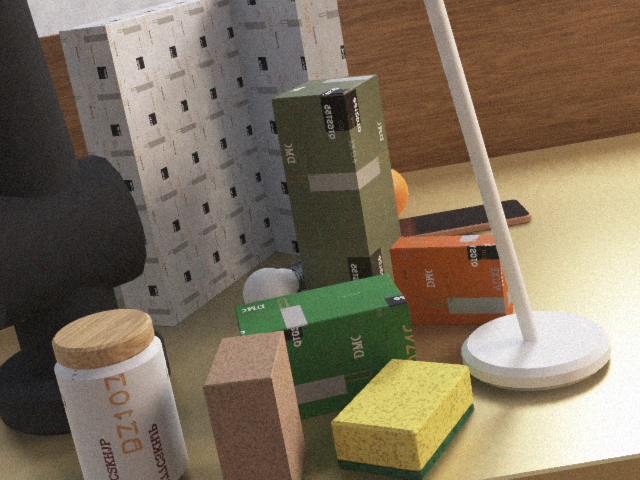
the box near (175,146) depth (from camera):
950 mm
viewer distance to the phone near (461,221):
1081 mm
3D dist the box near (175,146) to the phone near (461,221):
325 mm
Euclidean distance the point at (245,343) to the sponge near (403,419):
113 mm
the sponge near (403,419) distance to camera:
635 mm
